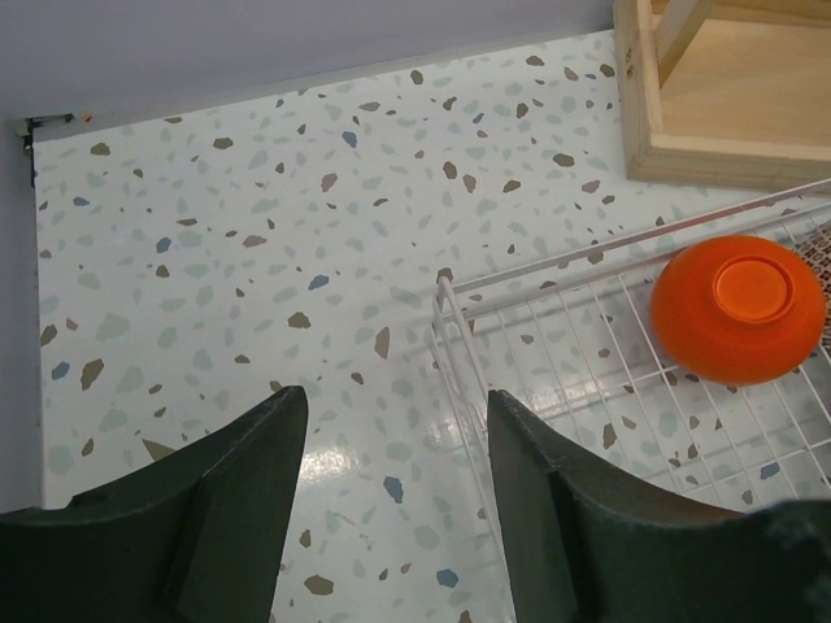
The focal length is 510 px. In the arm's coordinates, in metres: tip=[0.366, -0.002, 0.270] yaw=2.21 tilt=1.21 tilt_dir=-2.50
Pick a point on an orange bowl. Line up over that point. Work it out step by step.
Orange bowl: pixel (736, 310)
Spot straight below the gripper: (407, 468)
Error right in the picture ≈ 0.213 m
Error up in the picture ≈ 0.089 m
Picture right, in the arm's axes = (cos(yaw), sin(yaw)) = (cos(2.21), sin(2.21)) = (-0.597, 0.803)
Picture up, in the arm's axes = (-sin(yaw), cos(yaw)) = (-0.803, -0.597)
Move = error right × picture right + error up × picture up = 0.213 × (-0.597, 0.803) + 0.089 × (-0.803, -0.597) = (-0.199, 0.118) m
New position = tip + move = (0.366, -0.002) + (-0.199, 0.118) = (0.167, 0.116) m
Distance to move = √((-0.199)² + 0.118²) = 0.231 m
Lined up already (within 0.02 m)? 0.231 ≥ 0.02, so no
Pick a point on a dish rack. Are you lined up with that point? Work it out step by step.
Dish rack: pixel (555, 331)
Spot straight below the gripper: (407, 468)
Error right in the picture ≈ 0.125 m
Error up in the picture ≈ 0.113 m
Picture right, in the arm's axes = (cos(yaw), sin(yaw)) = (cos(2.21), sin(2.21)) = (-0.597, 0.803)
Picture up, in the arm's axes = (-sin(yaw), cos(yaw)) = (-0.803, -0.597)
Move = error right × picture right + error up × picture up = 0.125 × (-0.597, 0.803) + 0.113 × (-0.803, -0.597) = (-0.165, 0.033) m
New position = tip + move = (0.366, -0.002) + (-0.165, 0.033) = (0.201, 0.031) m
Distance to move = √((-0.165)² + 0.033²) = 0.168 m
Lined up (within 0.02 m)? 0.168 ≥ 0.02, so no
